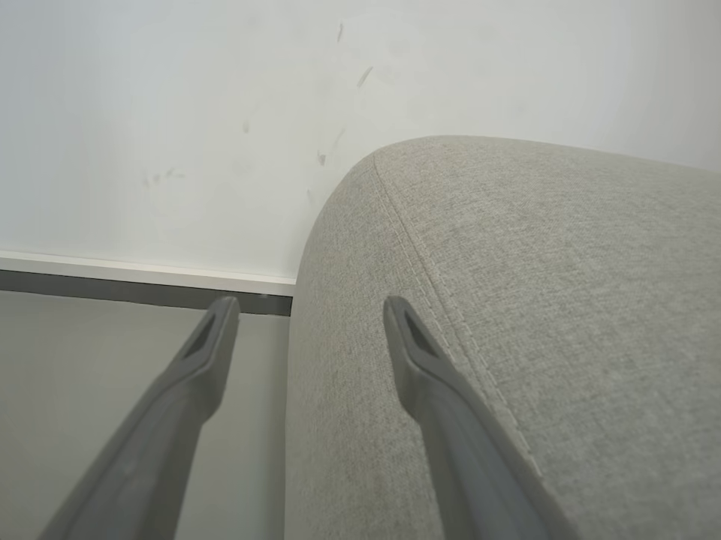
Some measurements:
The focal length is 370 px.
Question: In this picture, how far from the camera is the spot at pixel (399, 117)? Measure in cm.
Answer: 40.5 cm

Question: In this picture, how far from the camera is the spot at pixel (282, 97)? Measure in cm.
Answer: 38.0 cm

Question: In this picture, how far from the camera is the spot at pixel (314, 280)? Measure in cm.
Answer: 23.7 cm

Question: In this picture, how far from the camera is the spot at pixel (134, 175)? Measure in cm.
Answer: 40.0 cm

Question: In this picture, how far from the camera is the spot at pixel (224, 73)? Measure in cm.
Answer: 36.1 cm

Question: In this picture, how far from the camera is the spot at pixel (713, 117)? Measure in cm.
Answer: 44.5 cm

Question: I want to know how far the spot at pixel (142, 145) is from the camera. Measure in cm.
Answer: 38.4 cm

